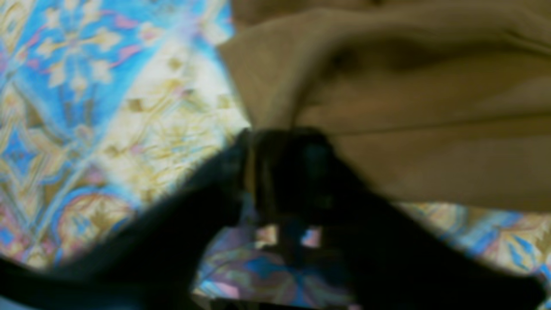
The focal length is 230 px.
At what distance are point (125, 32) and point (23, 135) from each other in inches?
4.04

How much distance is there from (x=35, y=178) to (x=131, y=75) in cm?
10.4

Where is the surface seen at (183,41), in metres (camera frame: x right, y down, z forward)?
(-0.048, -0.058, 0.115)

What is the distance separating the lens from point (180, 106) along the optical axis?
0.399ft

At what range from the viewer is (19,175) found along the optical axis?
6.07 inches

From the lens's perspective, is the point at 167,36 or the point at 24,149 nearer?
the point at 167,36

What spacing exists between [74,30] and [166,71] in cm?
6.3

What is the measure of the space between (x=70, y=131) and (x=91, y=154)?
19 millimetres

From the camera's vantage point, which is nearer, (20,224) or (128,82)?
(128,82)

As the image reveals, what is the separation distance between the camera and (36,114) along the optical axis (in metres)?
0.14

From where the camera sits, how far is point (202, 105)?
119 millimetres

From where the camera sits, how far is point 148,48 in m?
0.12

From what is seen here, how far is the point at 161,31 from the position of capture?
0.385ft

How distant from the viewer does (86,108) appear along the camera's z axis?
0.441 ft

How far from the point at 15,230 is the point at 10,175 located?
0.04 meters

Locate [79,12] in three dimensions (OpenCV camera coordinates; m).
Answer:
(-0.110, -0.079, 0.125)

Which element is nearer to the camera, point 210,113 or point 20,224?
point 210,113

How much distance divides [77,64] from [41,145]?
6.0cm

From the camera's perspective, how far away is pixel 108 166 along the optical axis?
13.8 cm

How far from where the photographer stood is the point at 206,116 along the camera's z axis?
0.392 ft

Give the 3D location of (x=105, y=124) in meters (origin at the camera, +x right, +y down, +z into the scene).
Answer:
(-0.101, -0.019, 0.133)
